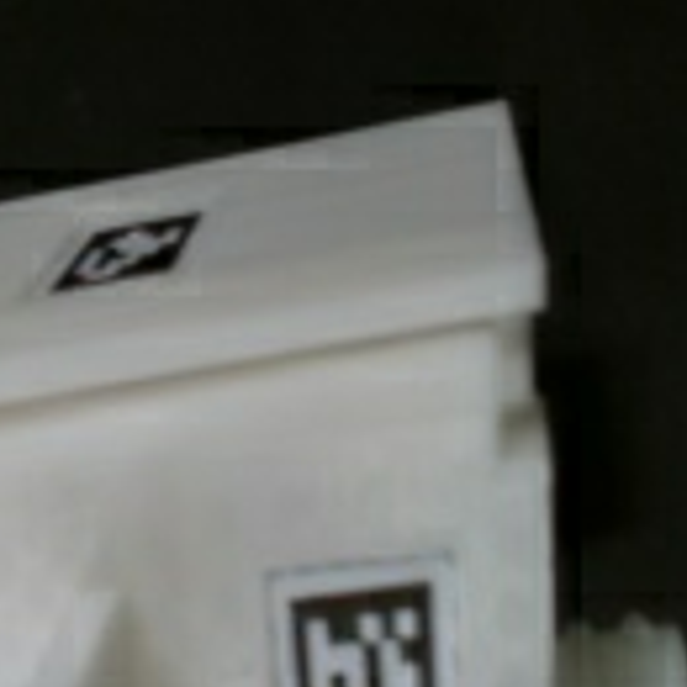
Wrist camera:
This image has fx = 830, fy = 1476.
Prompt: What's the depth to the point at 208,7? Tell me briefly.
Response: Approximately 6.2 in.

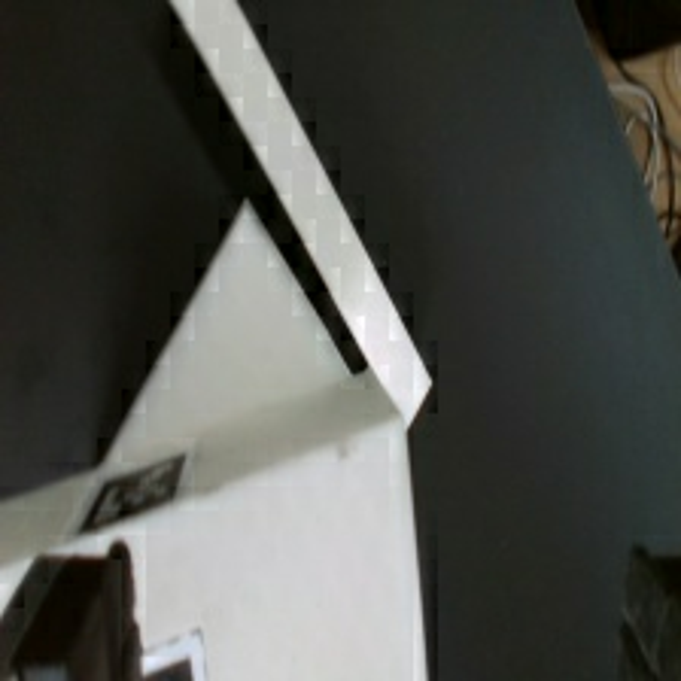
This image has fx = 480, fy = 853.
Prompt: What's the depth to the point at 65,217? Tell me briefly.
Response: Approximately 9.4 in.

